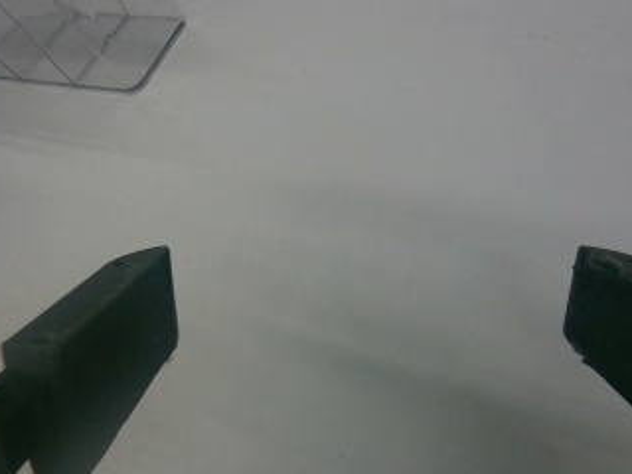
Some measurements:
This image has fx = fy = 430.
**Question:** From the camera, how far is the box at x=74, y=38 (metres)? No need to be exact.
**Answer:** That's 0.26 metres.

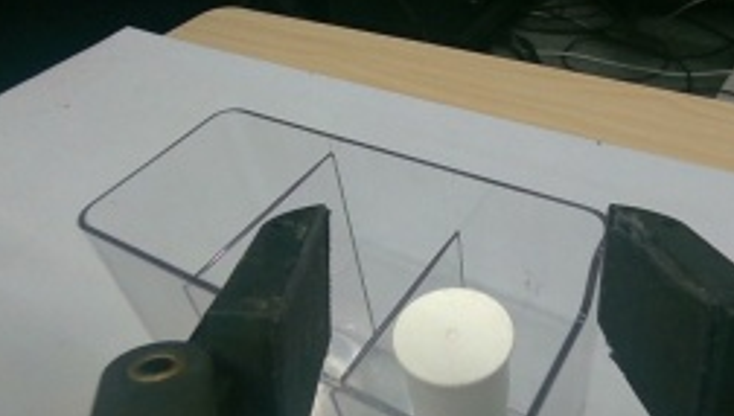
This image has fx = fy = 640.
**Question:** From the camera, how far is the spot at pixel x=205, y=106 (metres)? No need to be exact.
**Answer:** That's 0.42 metres.

